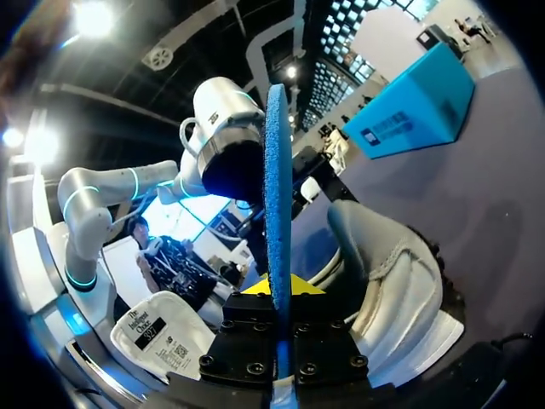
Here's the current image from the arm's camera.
Which one is less deep in the scene, point 416,149 or the insole near 276,196?
1. the insole near 276,196
2. point 416,149

1. the insole near 276,196

point 197,301 or point 351,339 nearer to camera
1. point 351,339
2. point 197,301

1. point 351,339

Estimate how far the insole near 276,196 lies from point 416,149 in the physical scene.
1. 15.4 inches
2. 30.1 inches

1. 15.4 inches

Point 355,236 or point 292,87, farther from camera?
1. point 355,236
2. point 292,87

2. point 292,87

How distant is point 351,339 from point 355,236?
1. 0.9 inches
2. 1.8 inches

2. 1.8 inches

